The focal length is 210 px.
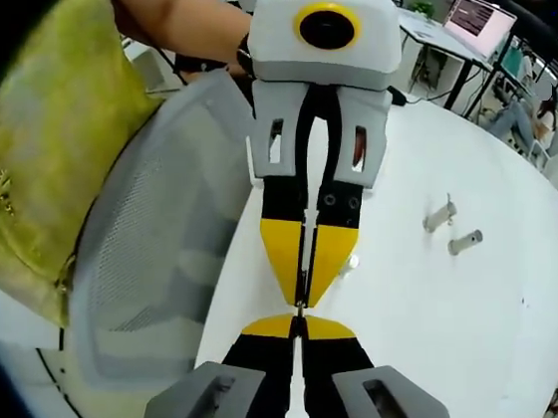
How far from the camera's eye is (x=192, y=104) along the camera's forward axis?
23.7 cm

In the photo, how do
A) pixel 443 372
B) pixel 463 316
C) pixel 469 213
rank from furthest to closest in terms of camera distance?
1. pixel 469 213
2. pixel 463 316
3. pixel 443 372

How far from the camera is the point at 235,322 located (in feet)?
0.772

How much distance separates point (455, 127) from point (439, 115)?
0.052 metres

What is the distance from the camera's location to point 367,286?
9.51 inches

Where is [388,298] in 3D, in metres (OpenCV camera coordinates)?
(0.142, 0.115, 0.231)

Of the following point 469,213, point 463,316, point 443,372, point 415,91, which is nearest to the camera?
point 443,372

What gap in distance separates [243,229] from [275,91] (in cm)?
21.2

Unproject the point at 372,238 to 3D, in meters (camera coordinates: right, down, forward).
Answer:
(0.128, 0.039, 0.269)

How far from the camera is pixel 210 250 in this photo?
1.000ft

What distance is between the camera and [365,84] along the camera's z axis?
0.095 m

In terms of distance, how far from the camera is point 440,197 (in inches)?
11.29

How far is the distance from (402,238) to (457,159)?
0.260 metres

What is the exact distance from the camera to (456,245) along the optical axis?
23.0 centimetres

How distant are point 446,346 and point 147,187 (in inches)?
17.88

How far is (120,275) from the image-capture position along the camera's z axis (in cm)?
17.8

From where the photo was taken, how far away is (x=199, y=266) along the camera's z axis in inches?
11.22

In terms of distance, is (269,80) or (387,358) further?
(387,358)

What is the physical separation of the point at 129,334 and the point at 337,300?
0.872ft

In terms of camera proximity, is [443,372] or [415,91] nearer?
[443,372]

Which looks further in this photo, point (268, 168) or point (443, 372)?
point (443, 372)

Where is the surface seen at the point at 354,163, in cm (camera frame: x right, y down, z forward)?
(3.9, -2.4, 10.5)

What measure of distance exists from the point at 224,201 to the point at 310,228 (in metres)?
0.138
